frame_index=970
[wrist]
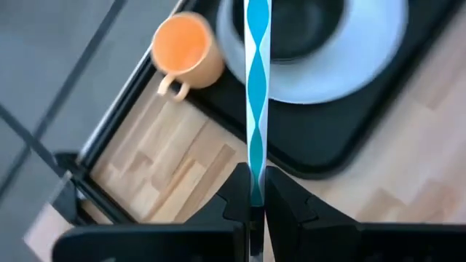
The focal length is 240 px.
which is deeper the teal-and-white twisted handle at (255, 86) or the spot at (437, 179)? That's the spot at (437, 179).
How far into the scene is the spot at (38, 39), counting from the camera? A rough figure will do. About 163 centimeters from the camera.
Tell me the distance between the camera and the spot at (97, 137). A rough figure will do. Maybe 43 centimeters.
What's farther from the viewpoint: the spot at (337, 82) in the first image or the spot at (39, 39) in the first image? The spot at (39, 39) in the first image is farther.
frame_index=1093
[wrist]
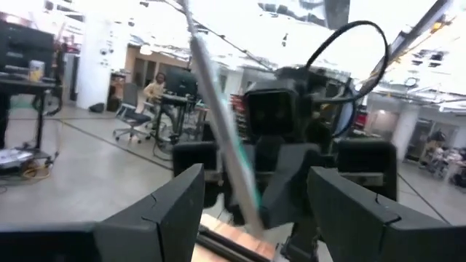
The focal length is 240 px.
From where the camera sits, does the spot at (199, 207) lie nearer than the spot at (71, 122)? Yes.
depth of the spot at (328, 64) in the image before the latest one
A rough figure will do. Approximately 35 centimeters.
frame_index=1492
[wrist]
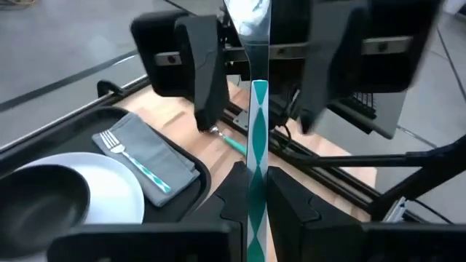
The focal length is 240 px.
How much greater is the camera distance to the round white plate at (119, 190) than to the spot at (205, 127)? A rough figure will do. Looks like 37 centimeters.
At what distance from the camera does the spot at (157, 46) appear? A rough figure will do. I'd say 17 centimeters.
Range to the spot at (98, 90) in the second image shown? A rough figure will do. The spot at (98, 90) in the second image shown sits about 524 centimeters away.
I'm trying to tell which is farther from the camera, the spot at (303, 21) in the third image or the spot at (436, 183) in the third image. Probably the spot at (436, 183) in the third image.
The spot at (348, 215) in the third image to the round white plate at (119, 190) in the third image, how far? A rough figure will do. They're about 50 centimeters apart.
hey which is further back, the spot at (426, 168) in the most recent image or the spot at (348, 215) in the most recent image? I think the spot at (426, 168) in the most recent image.
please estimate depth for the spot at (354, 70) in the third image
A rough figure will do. About 14 centimeters.
